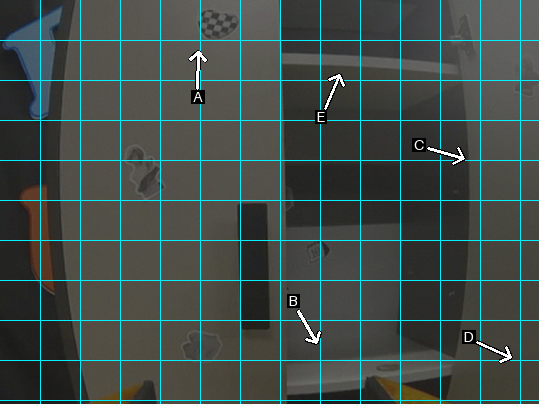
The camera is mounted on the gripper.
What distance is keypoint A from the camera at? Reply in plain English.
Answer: It's about 41.2 centimetres away.
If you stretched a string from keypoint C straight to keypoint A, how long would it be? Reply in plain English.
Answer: It comes to 36.0 centimetres.
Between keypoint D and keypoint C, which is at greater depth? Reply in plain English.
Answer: It would be keypoint C.
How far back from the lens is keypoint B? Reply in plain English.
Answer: The depth is 70.8 centimetres.
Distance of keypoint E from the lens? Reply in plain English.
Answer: About 47.7 centimetres.
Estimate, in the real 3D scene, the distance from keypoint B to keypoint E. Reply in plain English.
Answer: About 52.9 centimetres, straight-line.
